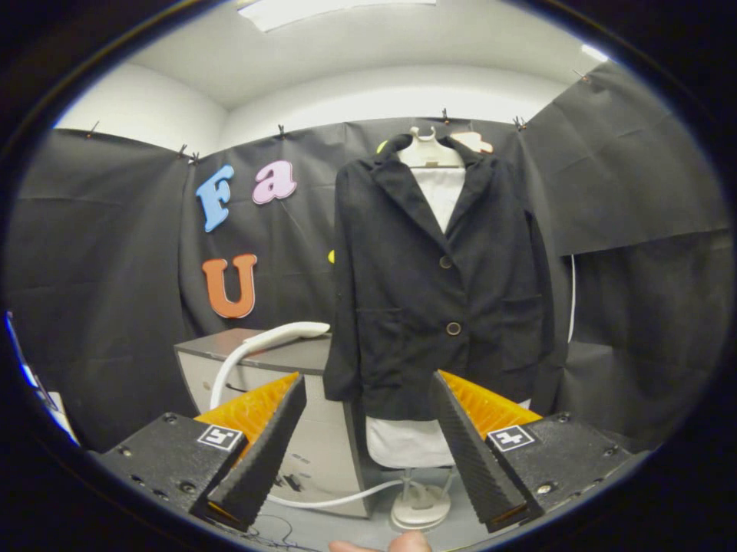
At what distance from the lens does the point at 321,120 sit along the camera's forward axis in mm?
1073

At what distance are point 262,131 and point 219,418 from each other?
166.5cm

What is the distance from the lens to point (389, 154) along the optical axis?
0.45m

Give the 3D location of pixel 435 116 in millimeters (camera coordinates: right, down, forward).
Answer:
(318, -884, 915)

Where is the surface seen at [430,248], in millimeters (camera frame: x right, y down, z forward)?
(104, -55, 408)

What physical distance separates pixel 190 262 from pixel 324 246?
693 millimetres

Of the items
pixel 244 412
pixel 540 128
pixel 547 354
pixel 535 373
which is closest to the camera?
pixel 244 412

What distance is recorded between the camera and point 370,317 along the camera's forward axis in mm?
406

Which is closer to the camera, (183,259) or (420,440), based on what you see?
(420,440)

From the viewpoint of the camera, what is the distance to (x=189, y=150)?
108.1cm

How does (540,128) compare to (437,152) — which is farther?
(540,128)

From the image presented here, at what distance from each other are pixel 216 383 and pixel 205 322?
0.68 metres

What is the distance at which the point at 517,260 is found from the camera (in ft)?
1.29

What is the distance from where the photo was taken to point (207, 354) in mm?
492

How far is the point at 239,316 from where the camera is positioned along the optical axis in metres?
0.96

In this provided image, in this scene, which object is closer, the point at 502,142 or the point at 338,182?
the point at 338,182

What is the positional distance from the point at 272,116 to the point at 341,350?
1634 mm

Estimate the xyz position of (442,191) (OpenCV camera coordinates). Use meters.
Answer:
(0.141, -0.187, 0.434)

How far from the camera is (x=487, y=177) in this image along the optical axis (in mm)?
402

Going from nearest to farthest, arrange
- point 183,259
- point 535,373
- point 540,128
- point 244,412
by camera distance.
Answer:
point 244,412 < point 535,373 < point 540,128 < point 183,259

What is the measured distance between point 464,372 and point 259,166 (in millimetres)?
1209

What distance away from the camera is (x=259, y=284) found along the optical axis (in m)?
0.96

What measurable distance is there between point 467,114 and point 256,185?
1.12 metres
